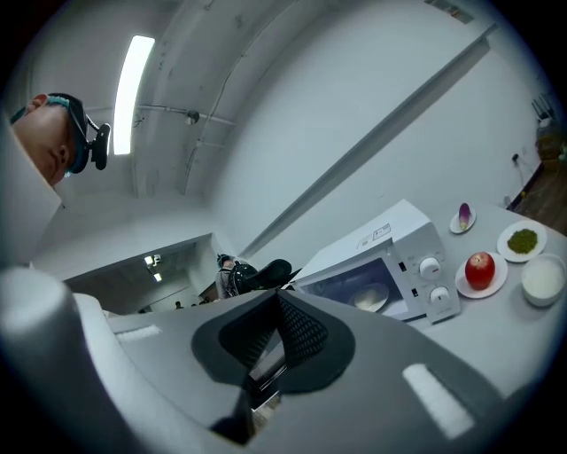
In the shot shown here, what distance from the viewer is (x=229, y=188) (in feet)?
6.838

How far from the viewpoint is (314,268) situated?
42.2 cm

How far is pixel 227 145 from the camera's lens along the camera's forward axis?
1.897 metres

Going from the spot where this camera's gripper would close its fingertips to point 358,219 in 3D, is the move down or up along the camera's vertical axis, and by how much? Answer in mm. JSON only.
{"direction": "up", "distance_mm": 105}

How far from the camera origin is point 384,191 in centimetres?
102.9

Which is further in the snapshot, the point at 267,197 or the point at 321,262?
the point at 267,197

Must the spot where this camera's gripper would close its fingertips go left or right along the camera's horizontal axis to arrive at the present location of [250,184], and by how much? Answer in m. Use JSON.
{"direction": "left", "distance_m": 0.432}

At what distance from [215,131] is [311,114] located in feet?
4.789

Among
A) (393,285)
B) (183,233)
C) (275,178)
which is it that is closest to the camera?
(393,285)

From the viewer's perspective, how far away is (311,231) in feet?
5.158

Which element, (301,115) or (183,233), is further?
(183,233)

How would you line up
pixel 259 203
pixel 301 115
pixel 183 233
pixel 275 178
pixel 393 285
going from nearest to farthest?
1. pixel 393 285
2. pixel 301 115
3. pixel 275 178
4. pixel 259 203
5. pixel 183 233

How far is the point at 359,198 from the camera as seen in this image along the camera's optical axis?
1184 mm

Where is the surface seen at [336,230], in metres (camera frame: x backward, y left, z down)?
(-1.398, -0.594, 0.069)

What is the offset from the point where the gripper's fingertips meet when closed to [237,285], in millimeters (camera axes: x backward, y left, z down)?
(-1071, 411, 531)

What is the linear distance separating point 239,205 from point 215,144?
1069 millimetres

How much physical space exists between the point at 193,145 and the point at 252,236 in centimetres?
174.8

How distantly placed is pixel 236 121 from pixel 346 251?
225.7 centimetres

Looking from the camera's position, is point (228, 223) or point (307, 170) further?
point (228, 223)

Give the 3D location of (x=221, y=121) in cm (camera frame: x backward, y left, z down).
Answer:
(-153.1, 84.7, -145.8)

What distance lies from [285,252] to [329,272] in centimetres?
154.8

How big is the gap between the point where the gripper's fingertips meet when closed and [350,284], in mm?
588

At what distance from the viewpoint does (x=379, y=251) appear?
24.5 cm

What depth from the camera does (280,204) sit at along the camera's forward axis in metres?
1.585

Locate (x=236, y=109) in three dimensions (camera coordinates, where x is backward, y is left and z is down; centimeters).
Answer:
(-154.7, 65.4, -168.5)

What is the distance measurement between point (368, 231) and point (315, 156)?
3.582 ft

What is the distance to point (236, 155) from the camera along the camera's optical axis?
1.817 metres
